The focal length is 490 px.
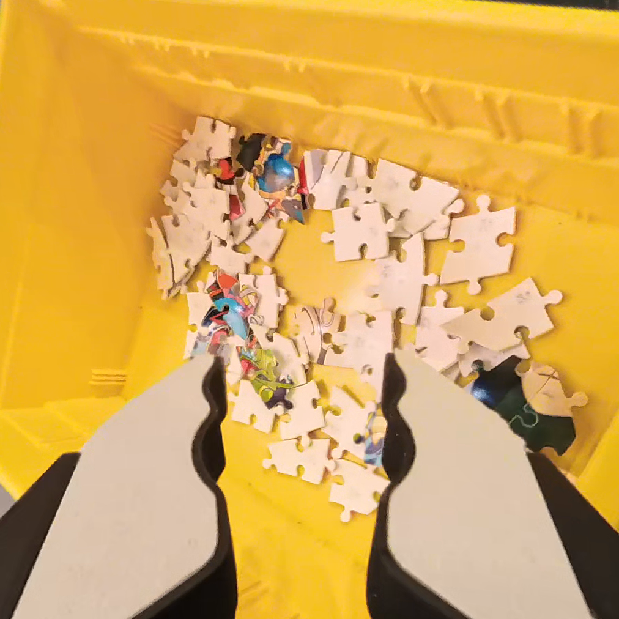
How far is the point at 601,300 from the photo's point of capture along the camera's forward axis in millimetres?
189

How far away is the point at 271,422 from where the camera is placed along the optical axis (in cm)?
26.0

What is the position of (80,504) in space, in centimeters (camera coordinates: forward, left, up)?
(7.6, 3.8, -3.3)

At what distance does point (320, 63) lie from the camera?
0.177 meters

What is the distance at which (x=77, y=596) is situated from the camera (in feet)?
0.197

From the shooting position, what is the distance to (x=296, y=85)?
20.3 centimetres

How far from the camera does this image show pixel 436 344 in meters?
0.216

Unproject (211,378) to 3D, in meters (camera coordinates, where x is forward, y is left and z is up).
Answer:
(0.114, 0.023, -0.018)

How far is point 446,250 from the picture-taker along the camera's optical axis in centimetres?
22.4

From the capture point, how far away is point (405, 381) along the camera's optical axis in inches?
4.37

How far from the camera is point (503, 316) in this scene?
8.03 inches
